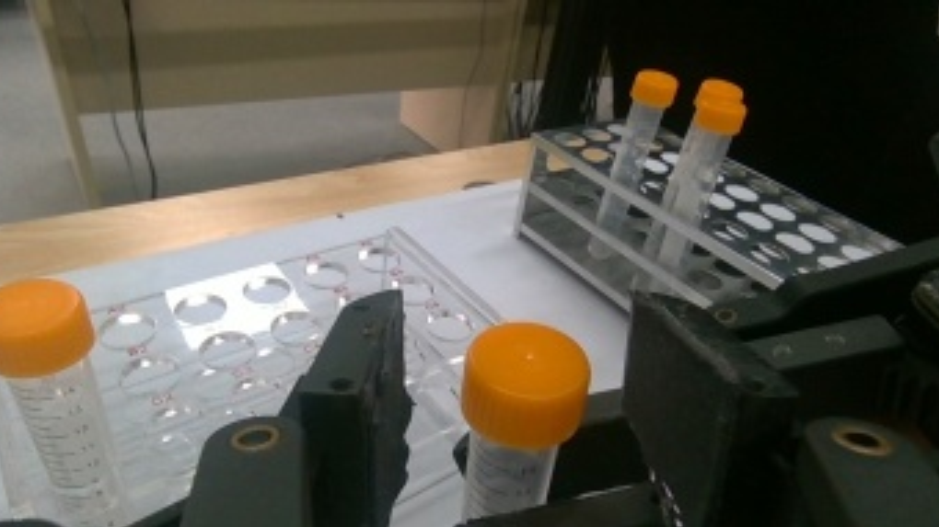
(1) For a two-finger grasp, how wide is the orange cap at column 526, row 365?
Solution: 0.7 inches.
(2) The perforated metal rack at column 771, row 235 or the orange cap at column 526, row 365: which one is nearer the camera?
Solution: The orange cap.
